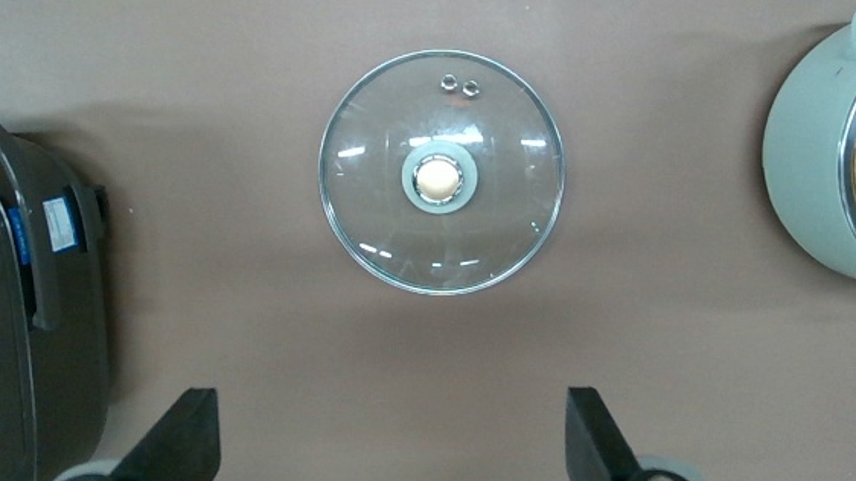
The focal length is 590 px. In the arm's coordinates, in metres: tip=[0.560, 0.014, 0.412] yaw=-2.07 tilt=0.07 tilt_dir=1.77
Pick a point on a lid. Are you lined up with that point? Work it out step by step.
Lid: pixel (442, 168)
Where the gripper would land: (443, 193)
Gap right in the picture ≈ 0.000 m
Gap up in the picture ≈ 0.023 m
Picture right, in the arm's axes = (cos(yaw), sin(yaw)) = (cos(-2.07), sin(-2.07)) = (-0.479, -0.878)
Picture up, in the arm's axes = (-sin(yaw), cos(yaw)) = (0.878, -0.479)
Move = gap right · picture right + gap up · picture up = 0.000 · (-0.479, -0.878) + 0.023 · (0.878, -0.479) = (0.020, -0.011) m
Target = tip + move = (0.560, 0.014) + (0.020, -0.011) = (0.580, 0.003) m
Length of the move = √(0.020² + (-0.011)²) = 0.023 m
Lined up (within 0.02 m)? 0.023 ≥ 0.02, so no
